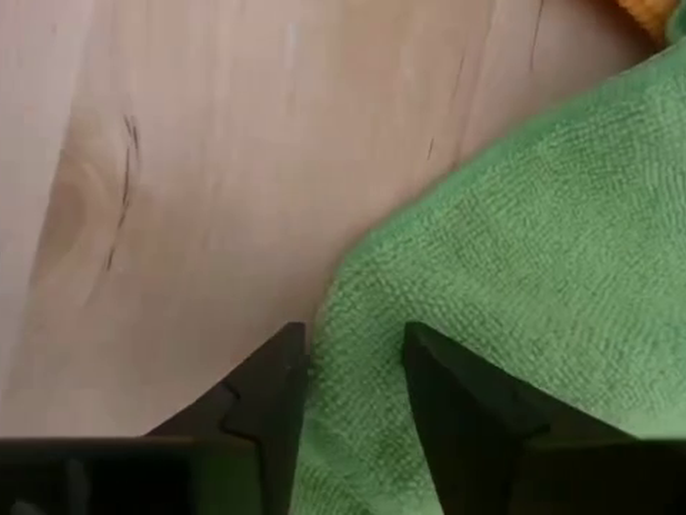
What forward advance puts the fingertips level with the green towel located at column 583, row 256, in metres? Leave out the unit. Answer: 0.014
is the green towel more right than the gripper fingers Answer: Yes
